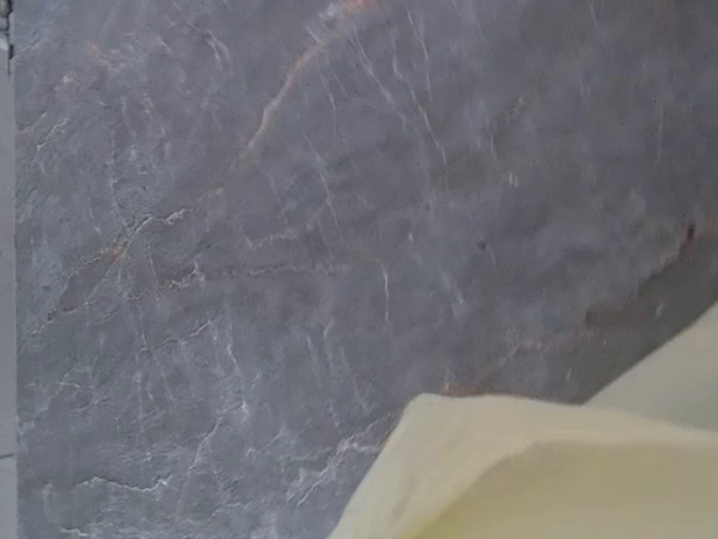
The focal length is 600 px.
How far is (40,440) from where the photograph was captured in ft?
1.108

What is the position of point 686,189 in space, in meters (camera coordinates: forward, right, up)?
(0.140, 0.083, 0.019)

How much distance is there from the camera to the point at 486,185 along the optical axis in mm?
176

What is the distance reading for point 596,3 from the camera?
154 millimetres

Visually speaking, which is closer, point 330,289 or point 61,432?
point 330,289

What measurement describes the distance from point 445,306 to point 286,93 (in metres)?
0.102

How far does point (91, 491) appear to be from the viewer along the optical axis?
1.006 ft

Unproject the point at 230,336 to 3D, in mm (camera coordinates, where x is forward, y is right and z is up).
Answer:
(247, -49, -24)

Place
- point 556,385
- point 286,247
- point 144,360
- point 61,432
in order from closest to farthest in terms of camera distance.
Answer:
point 556,385, point 286,247, point 144,360, point 61,432

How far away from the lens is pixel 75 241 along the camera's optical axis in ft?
1.060

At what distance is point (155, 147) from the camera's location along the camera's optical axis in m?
0.283

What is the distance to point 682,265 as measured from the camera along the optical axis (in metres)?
0.140

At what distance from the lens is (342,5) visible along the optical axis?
0.699 ft

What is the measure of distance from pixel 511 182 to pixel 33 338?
0.285 m

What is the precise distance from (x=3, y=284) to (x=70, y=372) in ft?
0.506

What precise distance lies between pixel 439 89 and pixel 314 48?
59mm

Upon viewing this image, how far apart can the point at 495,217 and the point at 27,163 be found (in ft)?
0.959

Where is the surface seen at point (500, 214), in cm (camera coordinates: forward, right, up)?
(17.2, 4.3, 1.6)

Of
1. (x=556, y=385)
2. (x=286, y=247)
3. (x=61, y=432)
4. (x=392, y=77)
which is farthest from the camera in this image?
(x=61, y=432)

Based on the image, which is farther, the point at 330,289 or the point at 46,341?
the point at 46,341

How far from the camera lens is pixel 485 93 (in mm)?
176

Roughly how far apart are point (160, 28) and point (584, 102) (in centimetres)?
20.6
